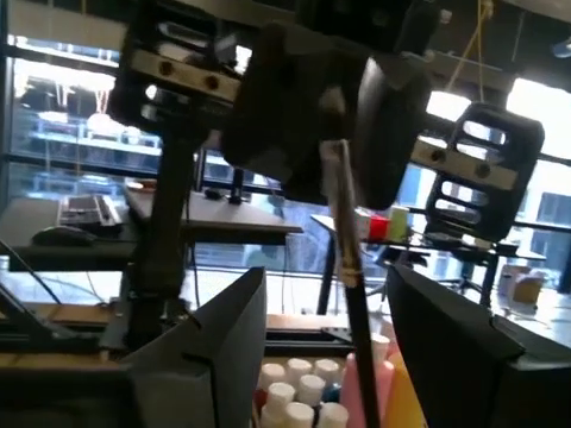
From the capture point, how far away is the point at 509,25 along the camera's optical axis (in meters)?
3.57

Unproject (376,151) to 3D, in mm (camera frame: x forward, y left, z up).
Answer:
(140, -33, 23)

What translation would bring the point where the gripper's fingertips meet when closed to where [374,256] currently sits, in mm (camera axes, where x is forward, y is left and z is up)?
(3275, -770, -353)

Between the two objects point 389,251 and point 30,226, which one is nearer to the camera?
point 30,226

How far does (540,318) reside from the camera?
11.772ft

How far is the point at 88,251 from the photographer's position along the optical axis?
0.89 metres

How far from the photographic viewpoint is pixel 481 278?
12.111ft

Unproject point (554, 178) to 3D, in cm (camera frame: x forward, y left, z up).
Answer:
(413.0, -297.2, 38.7)

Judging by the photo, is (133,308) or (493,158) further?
(133,308)

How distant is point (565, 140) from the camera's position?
4.06 m

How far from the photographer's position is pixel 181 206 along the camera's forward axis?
57.1 centimetres

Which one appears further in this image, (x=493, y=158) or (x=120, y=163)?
(x=120, y=163)

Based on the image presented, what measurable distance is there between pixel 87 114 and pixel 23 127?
494 millimetres

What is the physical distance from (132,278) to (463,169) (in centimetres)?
53.7

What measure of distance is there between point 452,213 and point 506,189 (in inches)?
0.97

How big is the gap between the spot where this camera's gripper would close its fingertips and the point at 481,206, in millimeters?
100

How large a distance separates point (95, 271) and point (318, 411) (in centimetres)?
69.5

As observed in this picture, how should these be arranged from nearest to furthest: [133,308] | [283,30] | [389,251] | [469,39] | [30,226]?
1. [283,30]
2. [133,308]
3. [30,226]
4. [389,251]
5. [469,39]

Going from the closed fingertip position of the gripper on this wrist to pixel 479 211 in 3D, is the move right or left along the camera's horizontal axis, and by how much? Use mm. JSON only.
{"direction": "right", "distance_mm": 75}

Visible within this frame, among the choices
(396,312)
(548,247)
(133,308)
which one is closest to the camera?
(396,312)

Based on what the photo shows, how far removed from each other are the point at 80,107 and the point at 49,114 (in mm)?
242

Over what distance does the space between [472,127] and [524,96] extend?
4.50m

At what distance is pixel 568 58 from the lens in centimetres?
380.8

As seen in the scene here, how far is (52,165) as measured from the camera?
3.23 meters

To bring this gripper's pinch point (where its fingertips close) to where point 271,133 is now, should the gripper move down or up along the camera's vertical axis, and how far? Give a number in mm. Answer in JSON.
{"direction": "up", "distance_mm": 50}

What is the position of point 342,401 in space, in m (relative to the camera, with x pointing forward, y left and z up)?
(0.394, -0.058, -0.192)

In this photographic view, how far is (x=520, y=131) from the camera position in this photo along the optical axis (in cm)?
16.5
